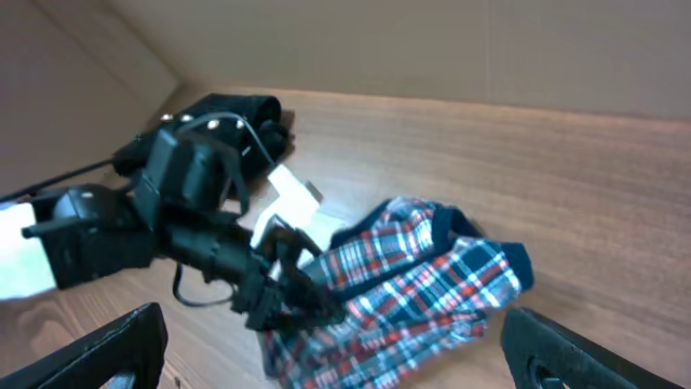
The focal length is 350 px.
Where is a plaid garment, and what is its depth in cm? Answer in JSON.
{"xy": [418, 292], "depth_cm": 33.0}
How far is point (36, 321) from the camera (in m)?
0.660
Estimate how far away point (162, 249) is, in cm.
32.8
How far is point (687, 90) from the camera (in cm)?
35.7
